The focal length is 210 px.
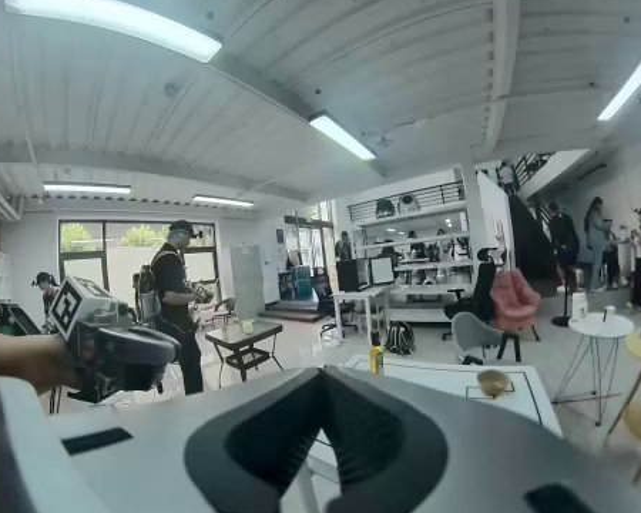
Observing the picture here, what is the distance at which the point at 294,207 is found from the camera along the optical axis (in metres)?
4.896

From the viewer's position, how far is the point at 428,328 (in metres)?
3.074

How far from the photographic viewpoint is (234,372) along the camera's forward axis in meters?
2.409

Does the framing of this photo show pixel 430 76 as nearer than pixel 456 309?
Yes

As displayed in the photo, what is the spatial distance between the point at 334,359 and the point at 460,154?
3.722 m

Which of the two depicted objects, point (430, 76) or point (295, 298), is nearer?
point (430, 76)

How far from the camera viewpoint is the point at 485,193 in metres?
5.060

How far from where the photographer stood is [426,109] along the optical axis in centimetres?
206.0

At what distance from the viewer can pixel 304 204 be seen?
473.5 cm

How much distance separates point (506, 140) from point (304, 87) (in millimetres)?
3276

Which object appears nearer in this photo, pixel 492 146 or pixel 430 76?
pixel 430 76

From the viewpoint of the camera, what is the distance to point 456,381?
64.6 centimetres

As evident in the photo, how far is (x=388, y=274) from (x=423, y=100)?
7.776 feet

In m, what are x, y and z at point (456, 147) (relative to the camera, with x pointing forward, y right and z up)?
(2.981, 2.240, 1.808)

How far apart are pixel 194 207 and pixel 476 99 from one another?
537.6cm

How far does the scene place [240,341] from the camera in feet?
5.745

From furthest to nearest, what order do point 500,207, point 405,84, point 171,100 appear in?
point 500,207 > point 405,84 > point 171,100

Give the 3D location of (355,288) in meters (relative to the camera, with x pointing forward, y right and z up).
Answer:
(3.012, 0.498, -0.457)

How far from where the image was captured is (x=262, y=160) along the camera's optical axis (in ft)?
9.709

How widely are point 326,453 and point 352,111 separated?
2709 mm

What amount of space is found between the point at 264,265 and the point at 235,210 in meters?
1.619

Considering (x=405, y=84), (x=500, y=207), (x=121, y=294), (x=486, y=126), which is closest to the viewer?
(x=405, y=84)

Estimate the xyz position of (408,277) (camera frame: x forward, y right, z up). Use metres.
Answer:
(4.630, 1.980, -0.463)
